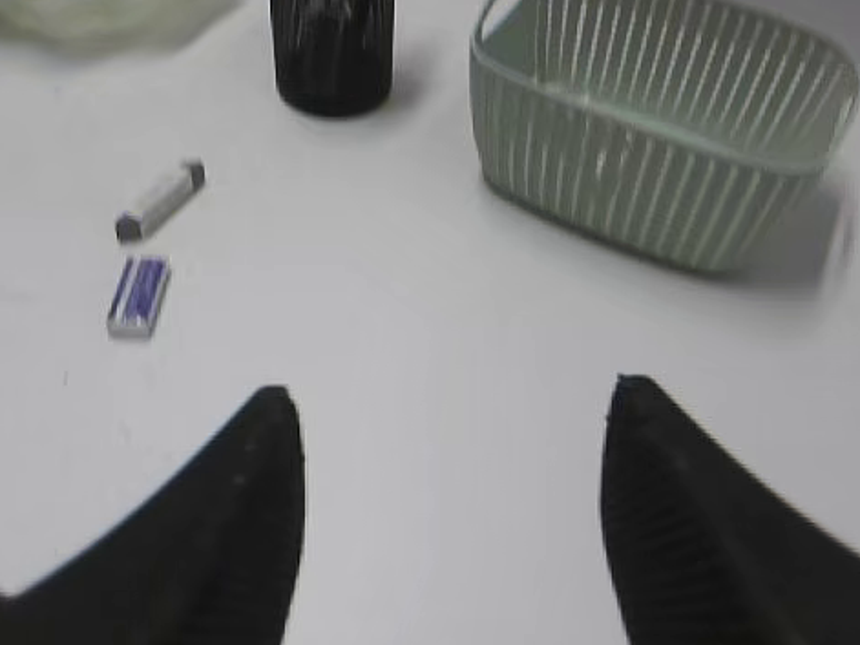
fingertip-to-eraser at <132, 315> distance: 365 millimeters
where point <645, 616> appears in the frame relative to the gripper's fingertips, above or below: below
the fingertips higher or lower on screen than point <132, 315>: lower
